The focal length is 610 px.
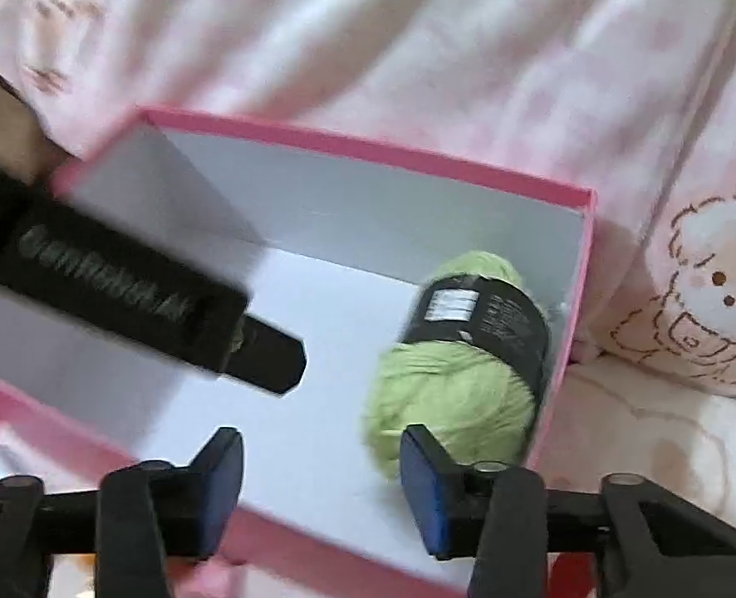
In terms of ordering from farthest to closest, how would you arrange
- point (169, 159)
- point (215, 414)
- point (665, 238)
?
point (169, 159)
point (215, 414)
point (665, 238)

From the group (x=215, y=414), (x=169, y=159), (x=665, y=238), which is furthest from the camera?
(x=169, y=159)

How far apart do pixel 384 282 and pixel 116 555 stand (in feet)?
1.085

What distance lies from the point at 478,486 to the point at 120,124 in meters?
0.332

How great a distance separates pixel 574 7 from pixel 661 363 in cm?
18.9

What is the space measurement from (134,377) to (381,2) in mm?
262

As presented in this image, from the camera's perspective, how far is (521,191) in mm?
307

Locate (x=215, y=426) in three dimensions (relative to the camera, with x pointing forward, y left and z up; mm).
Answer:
(335, 84, -71)

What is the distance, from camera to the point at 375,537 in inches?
11.43

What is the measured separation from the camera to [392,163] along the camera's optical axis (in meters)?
0.325

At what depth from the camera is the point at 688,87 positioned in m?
0.249

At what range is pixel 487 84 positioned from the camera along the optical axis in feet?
0.986

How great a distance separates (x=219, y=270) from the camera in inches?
16.30

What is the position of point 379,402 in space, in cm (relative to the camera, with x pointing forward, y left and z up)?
(28.3, -0.5, -4.7)

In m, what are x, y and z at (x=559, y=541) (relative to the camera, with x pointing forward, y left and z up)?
(0.088, -0.030, -0.037)

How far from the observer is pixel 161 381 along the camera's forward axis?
1.191 feet

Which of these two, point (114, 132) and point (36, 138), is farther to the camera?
point (36, 138)

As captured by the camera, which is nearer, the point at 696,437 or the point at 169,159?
the point at 696,437

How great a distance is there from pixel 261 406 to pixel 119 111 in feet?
0.706

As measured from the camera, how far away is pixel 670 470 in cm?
30.6

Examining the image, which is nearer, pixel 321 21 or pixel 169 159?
pixel 321 21

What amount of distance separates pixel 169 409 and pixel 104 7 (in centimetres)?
25.6

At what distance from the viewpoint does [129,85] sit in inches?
14.44
